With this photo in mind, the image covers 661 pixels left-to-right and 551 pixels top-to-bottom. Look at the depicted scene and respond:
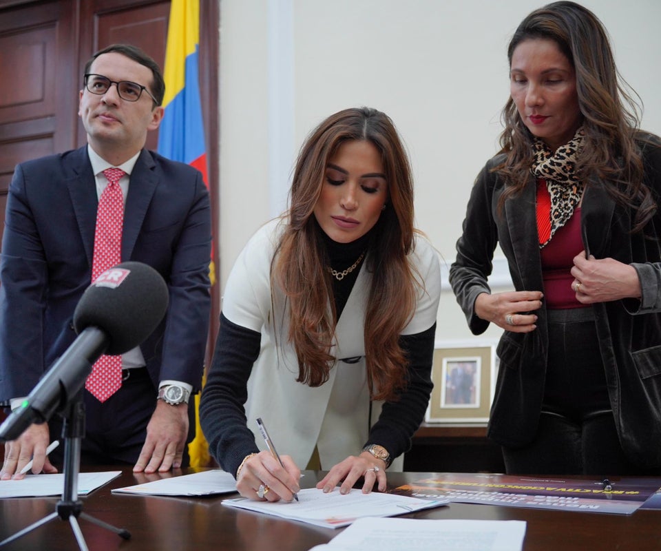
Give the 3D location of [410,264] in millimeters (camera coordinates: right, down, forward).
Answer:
(183, -25, 1819)

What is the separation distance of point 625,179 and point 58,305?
54.3 inches

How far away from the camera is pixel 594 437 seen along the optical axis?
162 centimetres

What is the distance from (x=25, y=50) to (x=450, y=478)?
13.6ft

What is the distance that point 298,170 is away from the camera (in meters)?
1.74

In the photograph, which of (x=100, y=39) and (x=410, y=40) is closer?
(x=410, y=40)

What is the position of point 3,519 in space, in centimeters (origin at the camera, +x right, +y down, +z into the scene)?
(-49, 36, 118)

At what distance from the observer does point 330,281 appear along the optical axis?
5.77 feet

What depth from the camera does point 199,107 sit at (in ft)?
13.3

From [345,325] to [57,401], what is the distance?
41.6 inches

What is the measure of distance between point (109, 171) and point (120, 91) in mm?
228

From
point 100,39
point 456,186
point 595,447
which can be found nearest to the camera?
point 595,447

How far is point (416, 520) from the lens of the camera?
105 cm

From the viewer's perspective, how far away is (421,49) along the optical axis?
3.79 metres

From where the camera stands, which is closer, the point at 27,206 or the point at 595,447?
the point at 595,447

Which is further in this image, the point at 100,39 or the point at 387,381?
the point at 100,39

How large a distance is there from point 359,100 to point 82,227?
217cm

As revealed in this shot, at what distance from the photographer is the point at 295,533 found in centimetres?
102

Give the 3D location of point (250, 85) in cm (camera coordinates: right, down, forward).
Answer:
(-42, -100, 414)

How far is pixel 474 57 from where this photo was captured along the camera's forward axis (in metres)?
3.67

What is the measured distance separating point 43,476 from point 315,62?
282 centimetres

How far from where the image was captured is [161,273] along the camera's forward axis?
6.81 ft

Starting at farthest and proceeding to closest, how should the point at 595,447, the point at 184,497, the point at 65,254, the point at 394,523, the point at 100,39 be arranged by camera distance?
the point at 100,39
the point at 65,254
the point at 595,447
the point at 184,497
the point at 394,523
